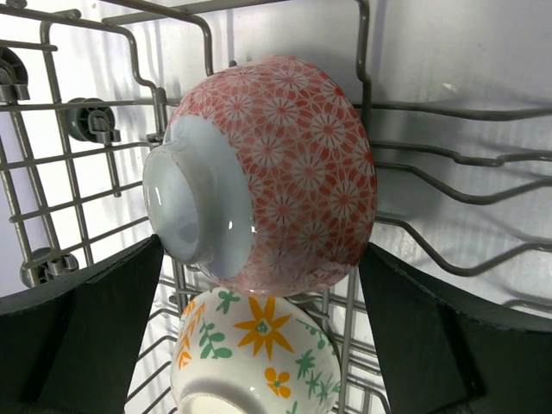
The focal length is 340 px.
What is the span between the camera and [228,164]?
109 millimetres

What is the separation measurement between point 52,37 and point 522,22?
0.32 meters

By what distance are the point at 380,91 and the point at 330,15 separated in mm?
45

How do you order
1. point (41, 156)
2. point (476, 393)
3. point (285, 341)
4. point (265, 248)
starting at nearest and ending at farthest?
point (476, 393), point (265, 248), point (285, 341), point (41, 156)

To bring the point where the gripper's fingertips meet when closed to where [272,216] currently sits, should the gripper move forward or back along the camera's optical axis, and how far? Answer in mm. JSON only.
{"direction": "back", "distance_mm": 41}

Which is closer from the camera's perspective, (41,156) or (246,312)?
(246,312)

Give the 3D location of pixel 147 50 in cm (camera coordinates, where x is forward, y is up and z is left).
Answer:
(22.5, 10.7, 8.6)

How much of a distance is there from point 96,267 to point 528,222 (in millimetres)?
175

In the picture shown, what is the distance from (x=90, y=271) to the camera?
103mm

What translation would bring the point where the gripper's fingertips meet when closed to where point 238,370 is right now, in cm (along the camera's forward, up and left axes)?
(3.5, -7.1, 1.4)

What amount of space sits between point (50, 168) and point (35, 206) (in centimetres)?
5.7

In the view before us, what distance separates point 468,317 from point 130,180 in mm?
261

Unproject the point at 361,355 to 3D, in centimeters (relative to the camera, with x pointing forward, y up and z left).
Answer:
(21.3, -9.3, -5.5)

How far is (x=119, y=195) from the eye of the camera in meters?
0.25

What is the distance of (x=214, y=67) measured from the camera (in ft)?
0.67

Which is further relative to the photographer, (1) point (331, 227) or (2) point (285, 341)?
(2) point (285, 341)

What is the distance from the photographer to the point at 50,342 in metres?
0.07

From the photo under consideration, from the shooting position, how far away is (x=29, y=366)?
6.9cm

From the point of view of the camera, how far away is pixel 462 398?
7.1 cm

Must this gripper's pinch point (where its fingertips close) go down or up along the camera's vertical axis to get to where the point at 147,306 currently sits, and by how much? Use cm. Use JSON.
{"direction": "down", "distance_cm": 2.0}

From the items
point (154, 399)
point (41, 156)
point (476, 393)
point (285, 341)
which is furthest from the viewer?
point (154, 399)

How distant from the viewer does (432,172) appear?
0.16m

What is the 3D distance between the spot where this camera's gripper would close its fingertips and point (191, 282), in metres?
0.14

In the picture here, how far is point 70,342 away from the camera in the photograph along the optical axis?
8.2 cm

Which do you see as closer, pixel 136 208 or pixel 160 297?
pixel 136 208

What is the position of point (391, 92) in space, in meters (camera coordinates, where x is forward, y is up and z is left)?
(0.160, 0.056, -0.056)

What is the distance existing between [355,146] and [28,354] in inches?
4.15
